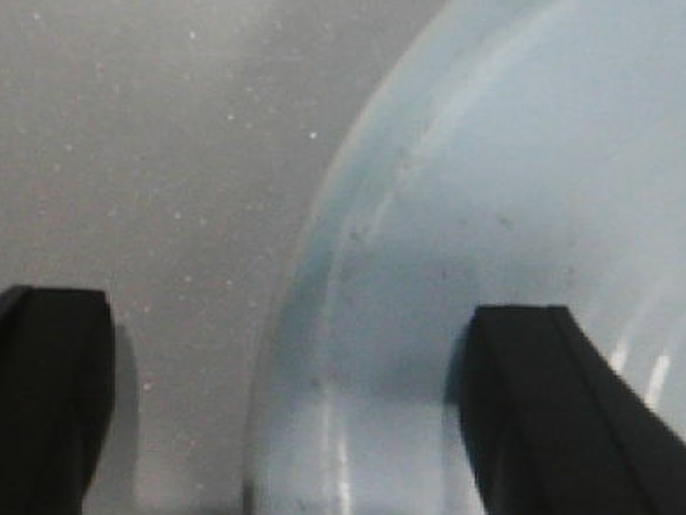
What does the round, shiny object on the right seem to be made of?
Smooth plastic or glazed ceramic

Calculate the distance from pixel (514, 510) to the plate at (613, 187).
5.7 centimeters

So how far away from us is pixel (514, 510) in this picture?
9.3 centimeters

Identify whichever of pixel (615, 414) and pixel (419, 13) lies farther from the camera.
Pixel (419, 13)

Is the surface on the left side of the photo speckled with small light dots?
Yes, it has small light specks scattered over it.

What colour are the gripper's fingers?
Black

